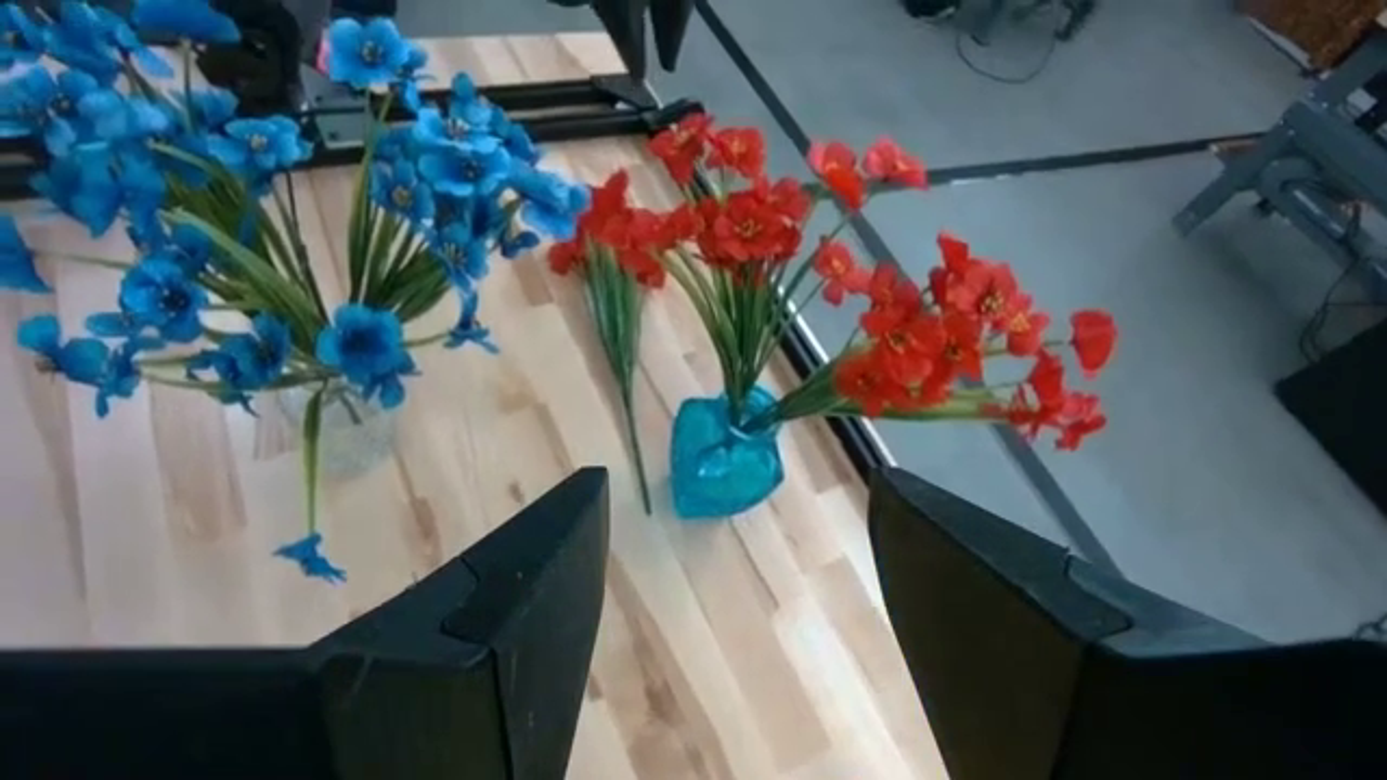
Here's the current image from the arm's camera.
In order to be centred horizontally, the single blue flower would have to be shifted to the right.
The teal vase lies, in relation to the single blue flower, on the right side of it in the image.
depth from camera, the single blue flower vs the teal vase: closer
